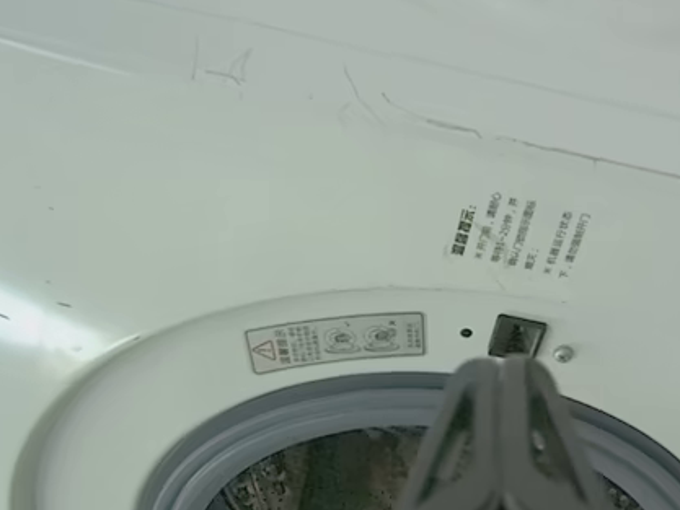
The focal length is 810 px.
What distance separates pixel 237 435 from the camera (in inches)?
16.09

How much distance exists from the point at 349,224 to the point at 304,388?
112 mm

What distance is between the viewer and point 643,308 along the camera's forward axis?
301 mm

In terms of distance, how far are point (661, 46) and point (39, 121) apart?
0.909 feet

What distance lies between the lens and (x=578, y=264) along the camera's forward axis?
29.5cm

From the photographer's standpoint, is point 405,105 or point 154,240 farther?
point 154,240

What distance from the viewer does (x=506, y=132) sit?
0.278 m

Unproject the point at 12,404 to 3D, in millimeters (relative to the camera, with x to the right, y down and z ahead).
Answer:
(-149, 70, 396)

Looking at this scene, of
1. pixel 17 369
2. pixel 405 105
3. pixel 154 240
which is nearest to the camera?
pixel 405 105

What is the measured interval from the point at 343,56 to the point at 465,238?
0.081 meters

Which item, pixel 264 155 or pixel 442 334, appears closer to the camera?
pixel 264 155

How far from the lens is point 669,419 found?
1.180 ft

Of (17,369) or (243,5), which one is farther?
(17,369)

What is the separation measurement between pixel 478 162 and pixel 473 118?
15mm

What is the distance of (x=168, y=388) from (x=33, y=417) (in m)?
0.063

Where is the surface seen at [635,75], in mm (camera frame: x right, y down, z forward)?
(128, -80, 344)

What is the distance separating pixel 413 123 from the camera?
0.280 m

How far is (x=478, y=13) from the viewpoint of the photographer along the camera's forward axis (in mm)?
375

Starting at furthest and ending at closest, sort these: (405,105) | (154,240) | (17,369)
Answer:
(17,369) > (154,240) > (405,105)

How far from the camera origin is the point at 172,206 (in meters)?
0.313

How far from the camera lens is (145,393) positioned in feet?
1.303

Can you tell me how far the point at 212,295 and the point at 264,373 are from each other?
0.207ft

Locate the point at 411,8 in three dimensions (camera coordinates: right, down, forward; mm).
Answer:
(32, -107, 362)
